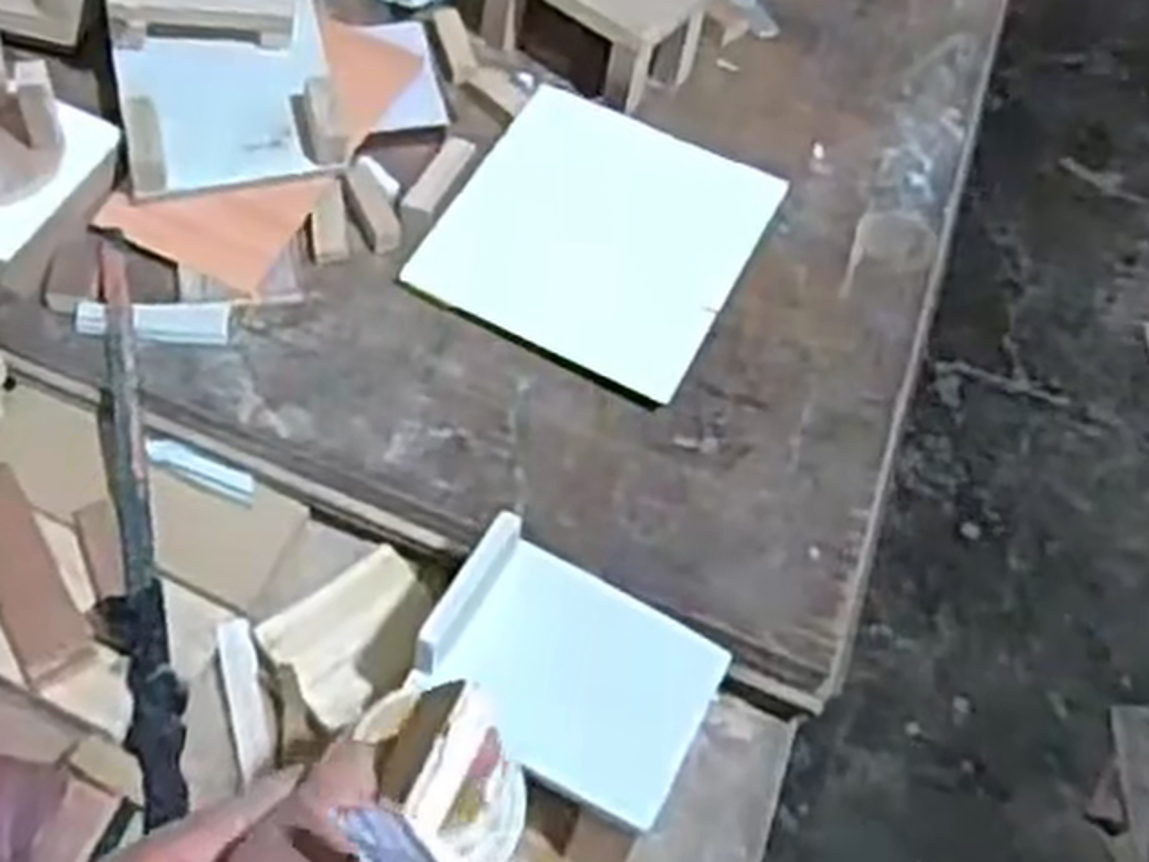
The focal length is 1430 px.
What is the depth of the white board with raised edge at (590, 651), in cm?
62.1
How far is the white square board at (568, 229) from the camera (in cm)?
78.6
